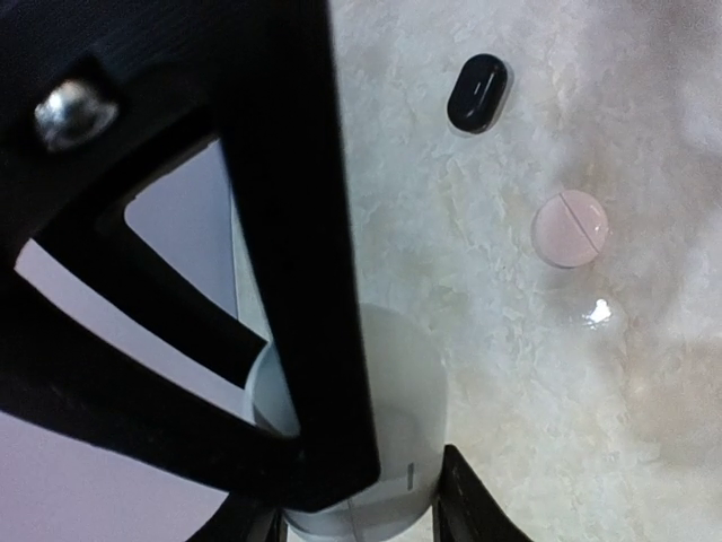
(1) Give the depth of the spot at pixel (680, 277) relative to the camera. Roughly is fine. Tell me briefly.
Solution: 18 cm from the camera.
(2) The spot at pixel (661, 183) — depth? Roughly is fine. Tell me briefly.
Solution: Looks like 19 cm.
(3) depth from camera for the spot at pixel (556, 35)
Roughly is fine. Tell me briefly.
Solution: I'd estimate 23 cm.
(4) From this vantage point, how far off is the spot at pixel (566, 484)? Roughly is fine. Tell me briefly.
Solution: The spot at pixel (566, 484) sits about 22 cm away.
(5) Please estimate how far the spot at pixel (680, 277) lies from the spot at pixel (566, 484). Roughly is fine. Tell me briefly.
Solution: Somewhere around 16 cm.
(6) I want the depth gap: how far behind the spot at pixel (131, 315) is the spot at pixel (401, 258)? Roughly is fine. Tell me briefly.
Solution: Close to 27 cm.
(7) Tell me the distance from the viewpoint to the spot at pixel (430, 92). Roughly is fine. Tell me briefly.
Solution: Looks like 32 cm.
